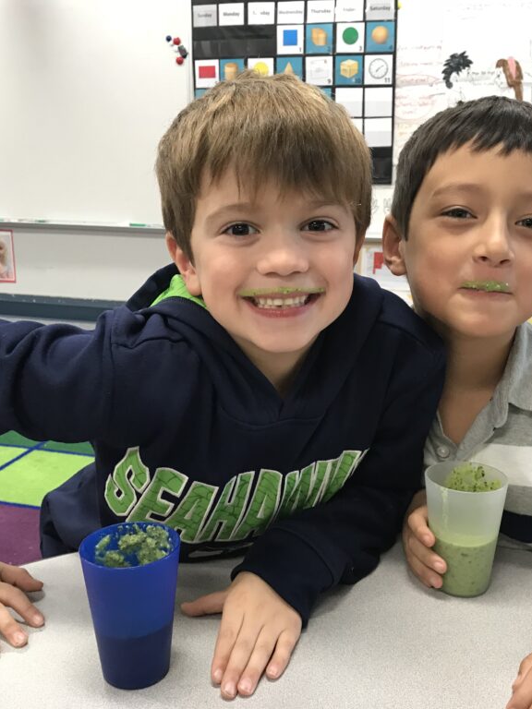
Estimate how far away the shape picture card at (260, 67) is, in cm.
294.7
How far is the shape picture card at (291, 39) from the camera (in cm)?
291.4
